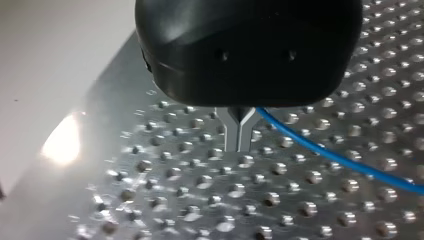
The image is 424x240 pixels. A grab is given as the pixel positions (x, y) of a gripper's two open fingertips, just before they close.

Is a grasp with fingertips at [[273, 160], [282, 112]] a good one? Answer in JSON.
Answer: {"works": true}

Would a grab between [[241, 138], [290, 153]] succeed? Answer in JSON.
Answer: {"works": true}

